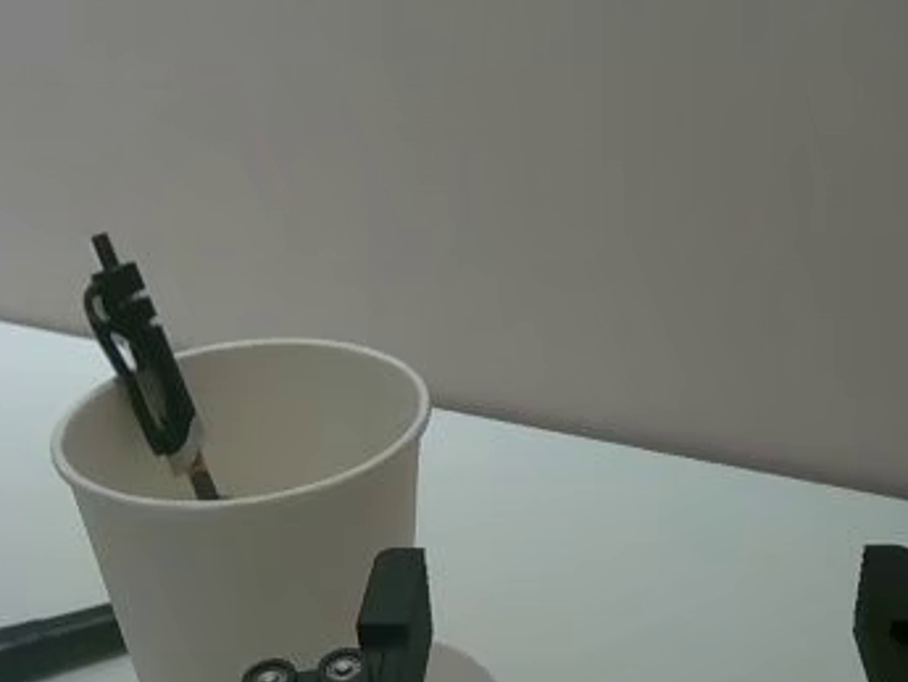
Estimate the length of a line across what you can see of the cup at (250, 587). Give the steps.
Physical span ≈ 7.2 cm
Opposite edges: (124, 635), (415, 525)
Span in the image = √((415 - 124)² + (635 - 525)²) = 311 px
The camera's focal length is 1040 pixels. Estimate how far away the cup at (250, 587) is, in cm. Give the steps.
Distance from the camera = focal length · physical span / span in the image = 1040 · 7.2 / 311 = 24.1 cm
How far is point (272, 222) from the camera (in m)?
0.516
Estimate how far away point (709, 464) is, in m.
0.477
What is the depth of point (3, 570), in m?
0.386
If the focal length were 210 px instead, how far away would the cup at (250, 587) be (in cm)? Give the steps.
Distance from the camera = focal length · physical span / span in the image = 210 · 7.2 / 311 = 4.9 cm
